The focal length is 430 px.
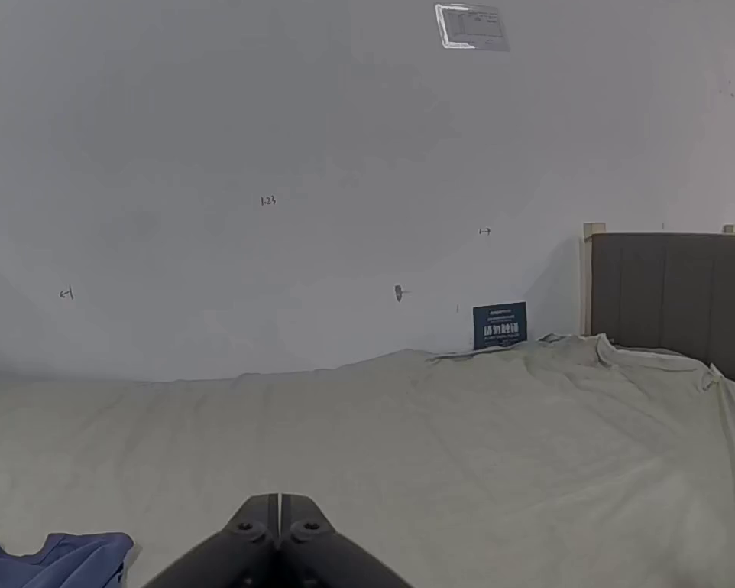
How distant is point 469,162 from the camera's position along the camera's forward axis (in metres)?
1.214

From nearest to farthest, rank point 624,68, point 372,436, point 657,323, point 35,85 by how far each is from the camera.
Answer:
point 372,436, point 657,323, point 35,85, point 624,68

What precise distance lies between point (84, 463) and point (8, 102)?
120.8cm

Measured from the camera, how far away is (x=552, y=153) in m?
1.250

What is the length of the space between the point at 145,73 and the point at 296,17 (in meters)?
0.472

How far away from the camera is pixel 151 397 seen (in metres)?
0.894

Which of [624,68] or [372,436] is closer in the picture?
[372,436]

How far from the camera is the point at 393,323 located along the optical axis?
4.023 feet

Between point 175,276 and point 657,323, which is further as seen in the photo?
point 175,276

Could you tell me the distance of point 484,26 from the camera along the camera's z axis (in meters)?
1.177

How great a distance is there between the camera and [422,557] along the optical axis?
1.315 feet

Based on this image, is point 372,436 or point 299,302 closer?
point 372,436

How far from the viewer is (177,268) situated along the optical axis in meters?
1.119

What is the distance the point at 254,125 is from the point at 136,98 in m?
0.366

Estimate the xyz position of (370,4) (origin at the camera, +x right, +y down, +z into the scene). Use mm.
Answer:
(46, -857, 1119)

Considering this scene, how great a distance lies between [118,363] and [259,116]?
83.0 centimetres

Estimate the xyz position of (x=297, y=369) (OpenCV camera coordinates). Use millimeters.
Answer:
(-194, 214, 1196)

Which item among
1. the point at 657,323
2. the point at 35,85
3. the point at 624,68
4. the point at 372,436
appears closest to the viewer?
the point at 372,436

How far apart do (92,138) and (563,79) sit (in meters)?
1.474

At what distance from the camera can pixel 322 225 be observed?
3.840 feet

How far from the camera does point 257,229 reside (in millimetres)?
1144

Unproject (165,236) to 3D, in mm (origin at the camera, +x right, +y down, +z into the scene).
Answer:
(-556, -165, 1106)

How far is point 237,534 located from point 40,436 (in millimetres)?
847
